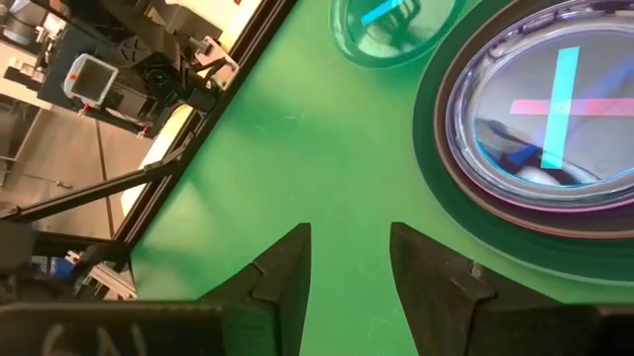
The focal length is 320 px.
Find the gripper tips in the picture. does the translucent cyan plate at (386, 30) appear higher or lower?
Higher.
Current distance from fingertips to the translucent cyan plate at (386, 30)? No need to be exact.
34 centimetres.
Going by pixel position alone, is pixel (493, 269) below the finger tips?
Yes.
